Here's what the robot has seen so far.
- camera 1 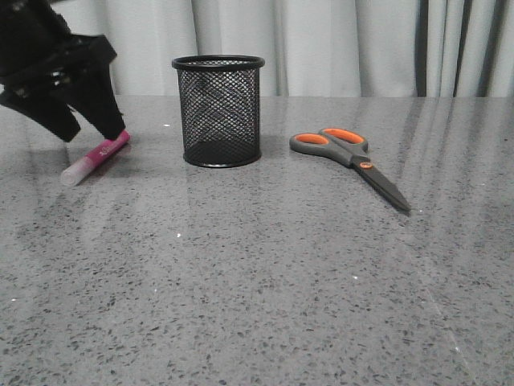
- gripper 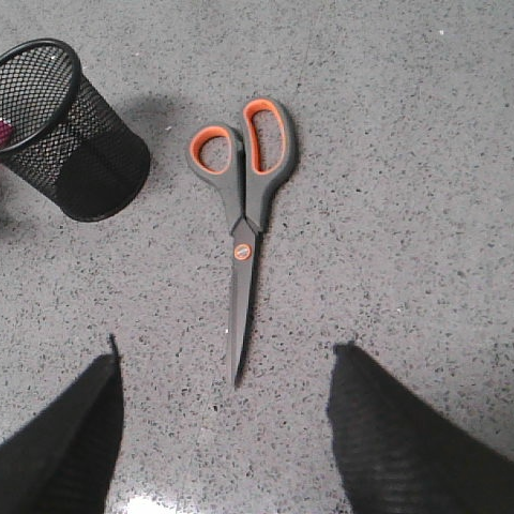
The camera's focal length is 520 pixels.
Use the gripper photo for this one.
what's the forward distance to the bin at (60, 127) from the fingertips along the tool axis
Around 21.9 centimeters forward.
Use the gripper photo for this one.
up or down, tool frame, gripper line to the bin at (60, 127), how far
Offset is 2.7 centimeters up.
